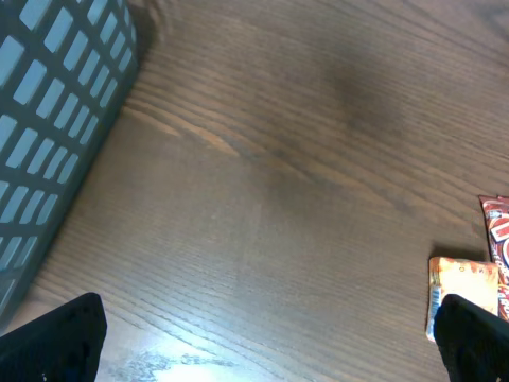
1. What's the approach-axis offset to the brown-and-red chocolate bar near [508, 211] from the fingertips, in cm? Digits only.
22.6
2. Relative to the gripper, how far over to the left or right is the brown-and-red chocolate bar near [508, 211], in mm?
right by 237
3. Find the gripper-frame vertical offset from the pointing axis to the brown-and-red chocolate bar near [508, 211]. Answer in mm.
down by 95
